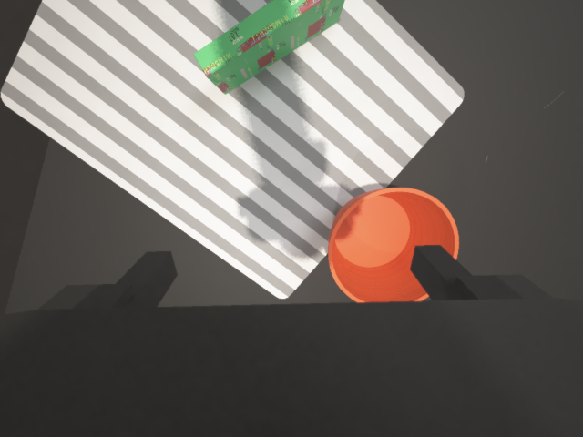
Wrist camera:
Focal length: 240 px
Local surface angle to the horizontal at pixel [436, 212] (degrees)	82
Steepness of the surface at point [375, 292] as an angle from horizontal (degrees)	80
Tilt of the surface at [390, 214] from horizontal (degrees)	0
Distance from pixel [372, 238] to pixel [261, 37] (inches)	9.8
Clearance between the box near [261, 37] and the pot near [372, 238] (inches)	6.6
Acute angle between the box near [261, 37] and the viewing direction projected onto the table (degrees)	59
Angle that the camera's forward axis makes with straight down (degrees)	14
